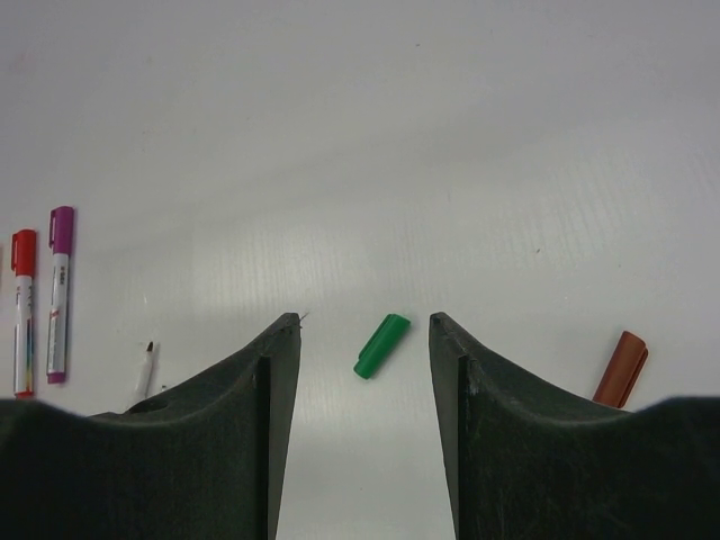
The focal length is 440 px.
If this picture were rotated 90 degrees clockwise, which of the brown-red-capped pen at pixel (628, 359) or the purple cap at pixel (63, 214) would be further left? Return JSON.
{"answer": "the brown-red-capped pen"}
Would a rightward swipe starting at the brown-red-capped pen at pixel (628, 359), as seen by the camera, head toward the red cap at pixel (24, 239)? Return JSON.
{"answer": "no"}
Should someone behind the camera, looking the same way, grab the purple cap at pixel (63, 214) with their left or right hand to avoid reaching across their body? Return JSON.
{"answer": "left"}
If a vertical crop line were drawn between the brown-red-capped pen at pixel (628, 359) and the purple cap at pixel (63, 214), which side, right or left, should you keep to retain the purple cap at pixel (63, 214)? Return JSON.
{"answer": "left"}
If the arm drove the camera straight at either of the brown-red-capped pen at pixel (628, 359) or the purple cap at pixel (63, 214) at the same speed, which would leave less time to stop before impact? Return JSON.
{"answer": "the brown-red-capped pen"}
Suppose someone pokes the red cap at pixel (24, 239) so it slides left in the picture; does it go toward the centre or away from the centre of the frame? Return JSON.
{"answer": "away from the centre"}
